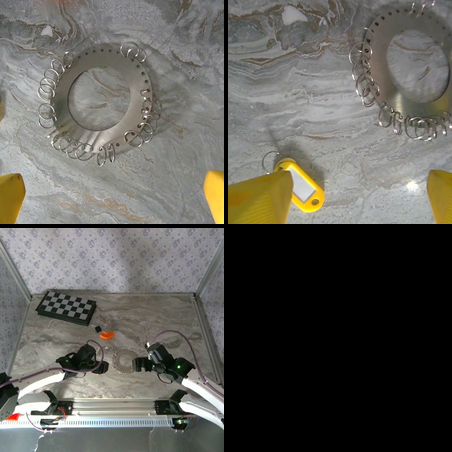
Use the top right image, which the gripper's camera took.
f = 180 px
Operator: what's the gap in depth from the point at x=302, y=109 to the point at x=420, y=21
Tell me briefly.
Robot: Roughly 0.044 m farther from the camera.
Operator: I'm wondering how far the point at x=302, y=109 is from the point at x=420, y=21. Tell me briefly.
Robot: Looks like 0.168 m.
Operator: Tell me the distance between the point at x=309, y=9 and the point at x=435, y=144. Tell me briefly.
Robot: Somewhere around 0.188 m.
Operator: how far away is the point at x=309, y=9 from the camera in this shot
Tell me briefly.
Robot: Close to 0.174 m.
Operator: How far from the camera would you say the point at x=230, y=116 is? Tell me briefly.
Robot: It's about 0.147 m away.
